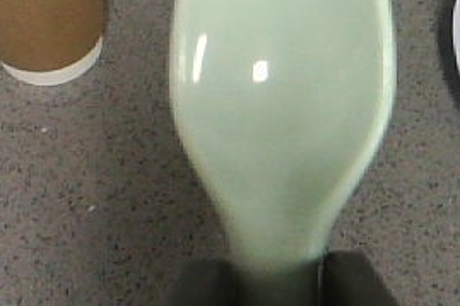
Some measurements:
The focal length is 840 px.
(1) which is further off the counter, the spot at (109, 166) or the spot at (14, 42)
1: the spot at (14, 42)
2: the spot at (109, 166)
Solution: 1: the spot at (14, 42)
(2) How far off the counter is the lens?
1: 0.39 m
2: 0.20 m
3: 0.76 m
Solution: 1: 0.39 m
